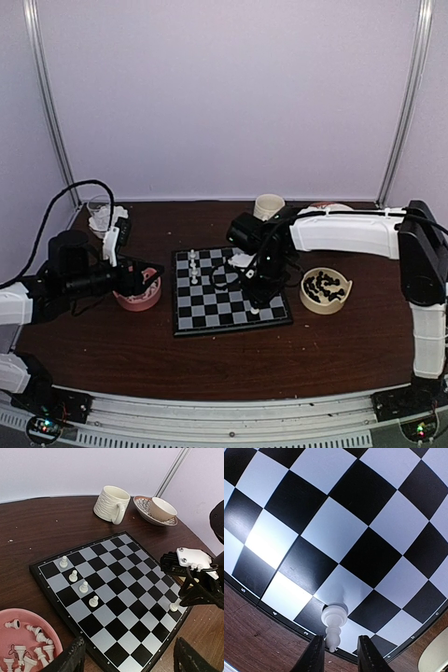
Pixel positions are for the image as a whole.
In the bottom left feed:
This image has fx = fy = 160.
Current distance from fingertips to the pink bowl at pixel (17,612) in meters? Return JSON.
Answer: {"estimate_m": 0.181}
